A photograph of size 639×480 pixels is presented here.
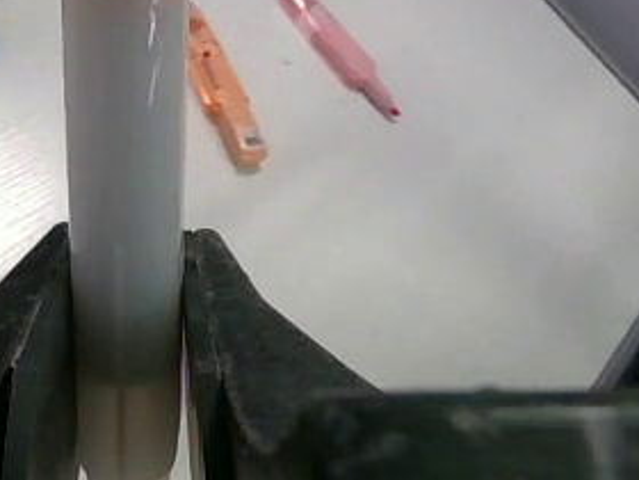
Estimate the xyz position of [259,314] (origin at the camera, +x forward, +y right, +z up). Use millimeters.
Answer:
(103, -7, -8)

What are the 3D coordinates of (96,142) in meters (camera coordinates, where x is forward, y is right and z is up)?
(0.098, -0.025, 0.011)

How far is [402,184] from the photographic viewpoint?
59.4 cm

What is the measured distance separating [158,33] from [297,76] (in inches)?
19.66

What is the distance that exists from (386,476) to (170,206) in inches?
3.03

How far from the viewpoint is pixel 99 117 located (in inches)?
3.81

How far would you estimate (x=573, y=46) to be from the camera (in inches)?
31.02

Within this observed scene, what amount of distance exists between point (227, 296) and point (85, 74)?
3.1 cm

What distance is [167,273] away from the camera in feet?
0.371

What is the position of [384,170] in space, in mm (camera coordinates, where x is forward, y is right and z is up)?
(591, 41, 46)

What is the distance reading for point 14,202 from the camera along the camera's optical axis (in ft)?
1.423

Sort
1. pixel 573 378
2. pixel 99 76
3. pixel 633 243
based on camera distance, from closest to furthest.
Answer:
pixel 99 76, pixel 573 378, pixel 633 243

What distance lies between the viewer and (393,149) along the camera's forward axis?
1.982 feet

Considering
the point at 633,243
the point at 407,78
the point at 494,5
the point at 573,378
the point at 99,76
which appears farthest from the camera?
the point at 494,5

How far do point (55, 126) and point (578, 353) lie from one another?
361mm

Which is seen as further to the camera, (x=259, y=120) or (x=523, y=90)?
(x=523, y=90)

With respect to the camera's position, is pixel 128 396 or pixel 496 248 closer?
pixel 128 396

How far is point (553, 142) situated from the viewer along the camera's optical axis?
2.314ft

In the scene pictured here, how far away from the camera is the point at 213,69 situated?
53.3 centimetres

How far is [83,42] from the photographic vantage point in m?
0.093

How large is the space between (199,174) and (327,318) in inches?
4.23

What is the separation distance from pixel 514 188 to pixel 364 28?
15.4 cm

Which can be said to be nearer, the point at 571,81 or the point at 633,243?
the point at 633,243
